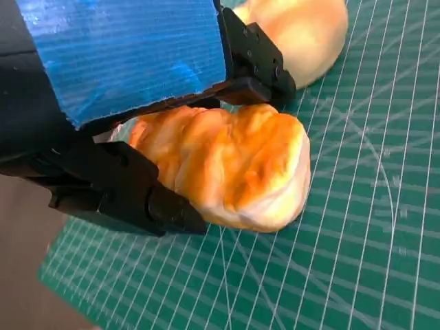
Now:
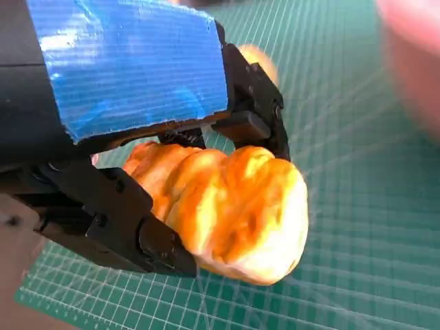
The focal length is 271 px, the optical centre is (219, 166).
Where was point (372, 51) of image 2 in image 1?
out of view
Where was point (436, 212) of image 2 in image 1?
out of view
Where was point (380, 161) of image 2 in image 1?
out of view
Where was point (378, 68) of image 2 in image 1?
out of view
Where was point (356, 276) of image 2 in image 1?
out of view
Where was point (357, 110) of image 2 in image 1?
out of view
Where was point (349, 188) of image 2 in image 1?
out of view
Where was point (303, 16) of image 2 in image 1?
out of view
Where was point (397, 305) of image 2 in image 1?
out of view
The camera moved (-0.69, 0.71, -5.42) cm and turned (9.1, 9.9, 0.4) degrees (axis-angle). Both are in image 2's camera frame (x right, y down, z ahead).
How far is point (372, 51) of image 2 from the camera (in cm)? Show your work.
Same point in image 1: out of view, so can't triangulate
Estimated depth ~ 24.4 cm
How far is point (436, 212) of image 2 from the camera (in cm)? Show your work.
Same point in image 1: out of view, so can't triangulate
Estimated depth ~ 14.8 cm
